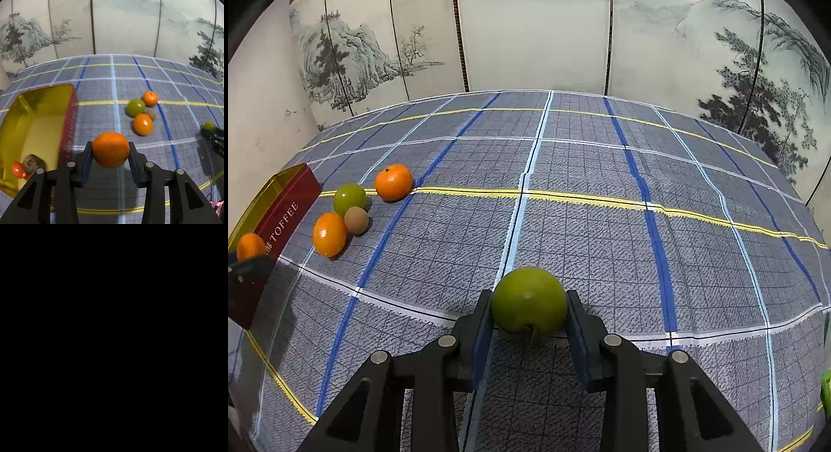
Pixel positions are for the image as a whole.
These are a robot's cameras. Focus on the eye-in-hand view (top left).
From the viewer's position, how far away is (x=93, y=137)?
0.612ft

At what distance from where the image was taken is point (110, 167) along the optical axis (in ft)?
0.32

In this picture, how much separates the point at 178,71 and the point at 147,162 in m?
0.48

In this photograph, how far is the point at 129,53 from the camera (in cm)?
75.7

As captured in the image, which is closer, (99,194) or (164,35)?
(99,194)

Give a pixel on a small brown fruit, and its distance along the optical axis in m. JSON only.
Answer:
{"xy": [151, 114], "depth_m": 0.195}

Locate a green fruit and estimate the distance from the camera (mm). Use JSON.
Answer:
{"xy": [136, 107], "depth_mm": 197}

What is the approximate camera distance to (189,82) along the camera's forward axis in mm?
335

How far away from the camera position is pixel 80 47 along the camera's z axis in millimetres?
763

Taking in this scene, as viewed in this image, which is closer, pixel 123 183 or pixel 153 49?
pixel 123 183

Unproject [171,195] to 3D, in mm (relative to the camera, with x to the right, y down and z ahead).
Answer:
(44, 60, 50)

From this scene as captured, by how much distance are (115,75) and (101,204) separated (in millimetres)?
333

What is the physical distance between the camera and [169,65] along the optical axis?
1.389 ft

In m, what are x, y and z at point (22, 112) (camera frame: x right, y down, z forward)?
(-0.247, -0.001, 0.217)

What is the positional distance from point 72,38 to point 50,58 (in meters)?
0.39

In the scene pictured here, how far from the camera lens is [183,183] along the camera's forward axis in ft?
0.15

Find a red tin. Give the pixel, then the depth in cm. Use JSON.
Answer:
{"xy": [69, 131], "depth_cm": 16.0}

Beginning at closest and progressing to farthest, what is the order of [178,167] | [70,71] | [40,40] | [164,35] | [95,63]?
[178,167], [70,71], [95,63], [164,35], [40,40]

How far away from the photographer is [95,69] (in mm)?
359

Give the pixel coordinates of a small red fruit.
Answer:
(18, 170)

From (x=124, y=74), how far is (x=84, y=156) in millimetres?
303
